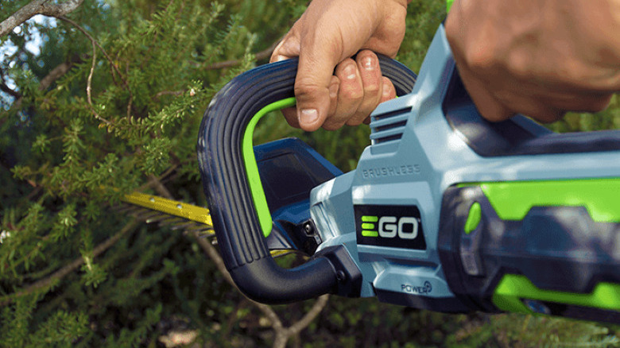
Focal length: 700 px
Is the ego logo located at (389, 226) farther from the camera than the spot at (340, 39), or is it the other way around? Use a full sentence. Between the ego logo located at (389, 226) and the spot at (340, 39), the one lying at greater depth is the spot at (340, 39).
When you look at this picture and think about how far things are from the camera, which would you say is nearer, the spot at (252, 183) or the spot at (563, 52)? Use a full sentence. Checking the spot at (252, 183) against the spot at (563, 52), the one with less depth is the spot at (563, 52).
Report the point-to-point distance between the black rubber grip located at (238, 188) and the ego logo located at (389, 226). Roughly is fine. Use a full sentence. The direct distance between the black rubber grip located at (238, 188) and the ego logo located at (389, 226) works out to 13 centimeters.
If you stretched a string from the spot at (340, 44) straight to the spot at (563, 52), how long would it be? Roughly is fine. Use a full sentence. The vector from the spot at (340, 44) to the spot at (563, 52) has a length of 24 centimeters.
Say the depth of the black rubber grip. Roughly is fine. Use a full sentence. The camera sees the black rubber grip at a depth of 58 centimeters.
